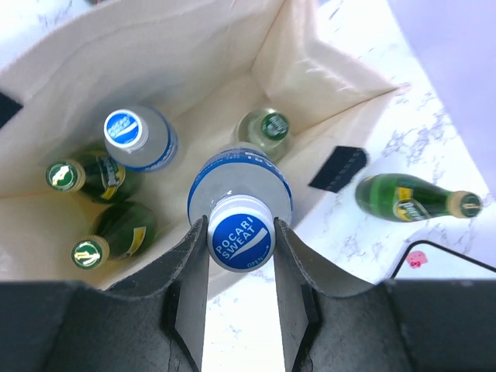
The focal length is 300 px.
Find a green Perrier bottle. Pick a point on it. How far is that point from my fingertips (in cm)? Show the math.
Where the fingertips would meet: pixel (242, 228), depth: about 14.9 cm
Green Perrier bottle: pixel (404, 198), depth: about 36.9 cm
Forward = object depth - fingertip depth = 36.9 - 14.9 = 22.0 cm
Right of the fingertips: about 19.5 cm
Down from the fingertips: about -0.7 cm
Total distance = sqrt(forward^2 + right^2 + down^2) = sqrt(22.0^2 + 19.5^2 + (-0.7)^2) = 29.4 cm
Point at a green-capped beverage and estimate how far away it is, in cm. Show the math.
Pixel: (91, 173)
Edge pixels: (88, 196), (101, 151)
Size in pixels = sqrt((101 - 88)^2 + (196 - 151)^2) = 47 px
Actual size: about 4.9 cm
Depth = focal length * actual size / size in pixels = 300 * 4.9 / 47 = 31.3 cm
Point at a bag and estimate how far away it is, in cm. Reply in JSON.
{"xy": [207, 61], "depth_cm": 30.5}
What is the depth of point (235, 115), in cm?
44.7
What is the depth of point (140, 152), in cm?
26.6
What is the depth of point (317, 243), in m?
0.477
